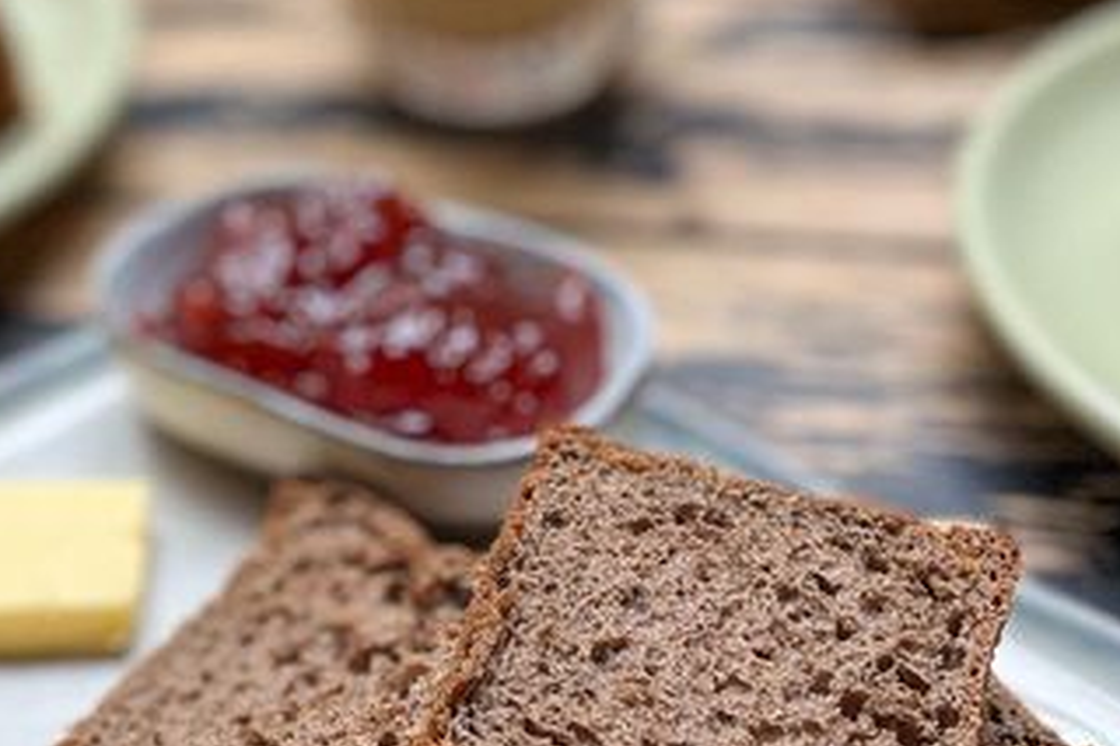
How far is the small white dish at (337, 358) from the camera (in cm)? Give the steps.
Edge pixels: (97, 266), (622, 414)
Real span ≈ 8.6 cm
Apparent span = sqrt((622 - 97)^2 + (414 - 266)^2) = 545 px
Focal length ≈ 2700 px
Distance = focal length * real span / apparent span = 2700 * 8.6 / 545 = 42.6 cm
